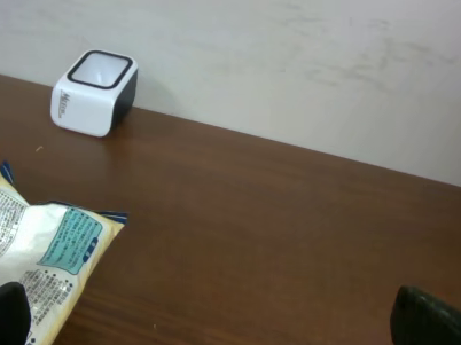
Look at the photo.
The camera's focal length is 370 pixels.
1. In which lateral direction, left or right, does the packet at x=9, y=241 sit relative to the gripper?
It's left for the packet at x=9, y=241.
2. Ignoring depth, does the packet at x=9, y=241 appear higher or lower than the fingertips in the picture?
The packet at x=9, y=241 is higher in the picture.
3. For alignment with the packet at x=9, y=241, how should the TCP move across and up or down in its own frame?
Shift 15.5 cm to the left and 10.0 cm down.
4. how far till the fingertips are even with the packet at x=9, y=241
Something like 16.4 cm.
